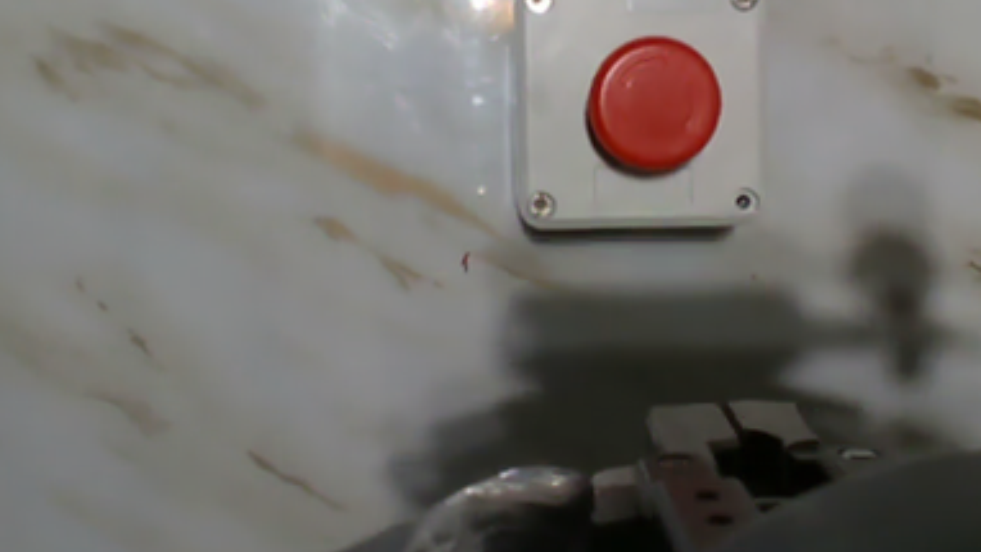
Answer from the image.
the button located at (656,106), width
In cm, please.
3.4 centimetres
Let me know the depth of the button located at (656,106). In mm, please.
304 millimetres
